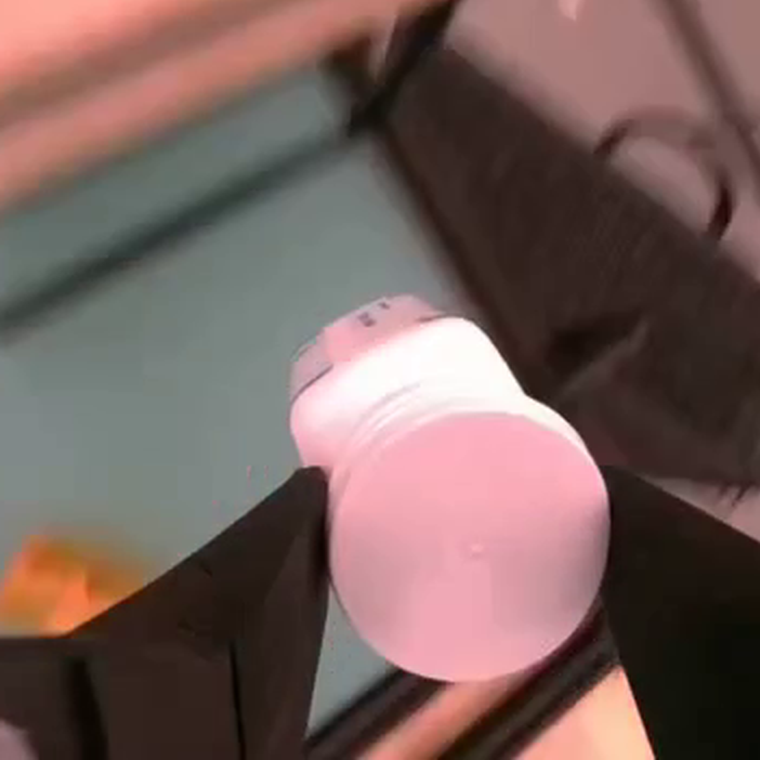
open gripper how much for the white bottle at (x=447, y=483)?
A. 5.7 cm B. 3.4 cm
B
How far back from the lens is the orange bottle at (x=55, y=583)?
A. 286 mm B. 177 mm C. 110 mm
A
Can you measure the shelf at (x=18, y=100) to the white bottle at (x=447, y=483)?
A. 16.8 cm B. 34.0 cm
A
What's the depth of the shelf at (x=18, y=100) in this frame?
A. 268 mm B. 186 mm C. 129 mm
B
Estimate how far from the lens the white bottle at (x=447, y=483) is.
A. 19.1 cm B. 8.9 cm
B
